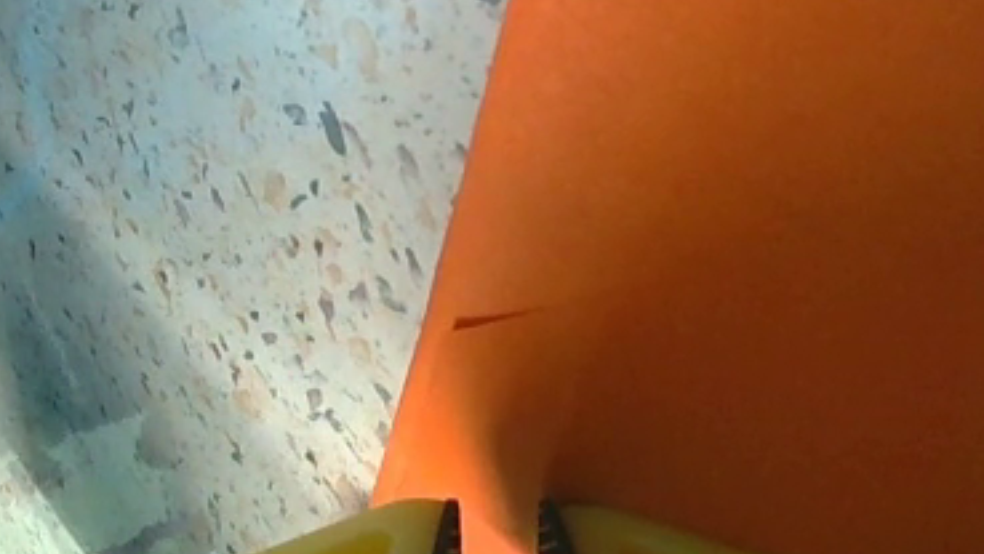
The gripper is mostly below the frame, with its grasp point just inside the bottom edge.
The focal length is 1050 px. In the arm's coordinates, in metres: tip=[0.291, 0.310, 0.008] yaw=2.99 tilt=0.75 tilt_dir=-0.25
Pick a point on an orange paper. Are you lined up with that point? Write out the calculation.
Orange paper: at (892, 246)
Going straight down, the gripper lands at: (509, 546)
Gap right in the picture ≈ 0.030 m
Gap up in the picture ≈ 0.041 m
Picture right, in the arm's axes = (cos(yaw), sin(yaw)) = (cos(2.99), sin(2.99)) = (-0.989, 0.151)
Picture up, in the arm's axes = (-sin(yaw), cos(yaw)) = (-0.151, -0.989)
Move = gap right × picture right + gap up × picture up = 0.030 × (-0.989, 0.151) + 0.041 × (-0.151, -0.989) = (-0.036, -0.036) m
Target = tip + move = (0.291, 0.310) + (-0.036, -0.036) = (0.255, 0.274) m
Length of the move = √((-0.036)² + (-0.036)²) = 0.051 m
Lined up (within 0.02 m)? 0.051 ≥ 0.02, so no
